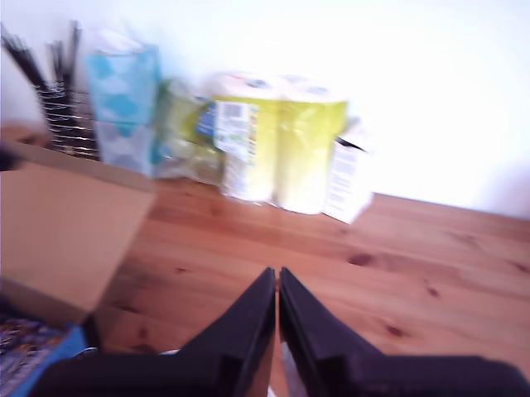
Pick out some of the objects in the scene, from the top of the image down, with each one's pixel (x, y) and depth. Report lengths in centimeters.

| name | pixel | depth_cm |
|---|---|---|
| black stick | [76, 31] | 73.0 |
| black stick | [59, 45] | 75.1 |
| black wire basket | [68, 116] | 81.7 |
| clear plastic bag | [180, 150] | 74.6 |
| white carton | [349, 192] | 64.1 |
| cardboard box | [68, 223] | 42.3 |

